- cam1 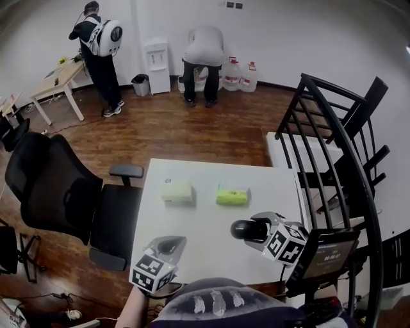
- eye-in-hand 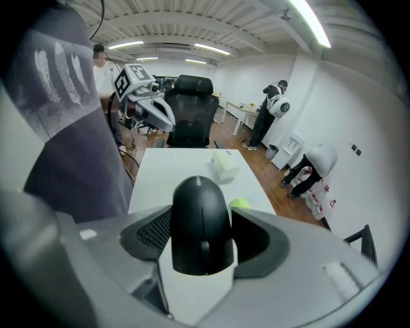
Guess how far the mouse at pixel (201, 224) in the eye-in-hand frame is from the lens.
Around 8.6cm
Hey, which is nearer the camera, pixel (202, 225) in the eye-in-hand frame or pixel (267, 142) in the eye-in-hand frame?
Pixel (202, 225) in the eye-in-hand frame
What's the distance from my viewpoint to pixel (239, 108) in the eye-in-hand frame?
Around 201.0cm
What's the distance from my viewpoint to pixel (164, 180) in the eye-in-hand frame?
Around 39.9cm
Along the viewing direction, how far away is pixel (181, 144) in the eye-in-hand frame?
Around 102.1cm
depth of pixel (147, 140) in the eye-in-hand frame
Around 172.3cm
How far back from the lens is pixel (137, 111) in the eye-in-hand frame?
Around 19.3cm
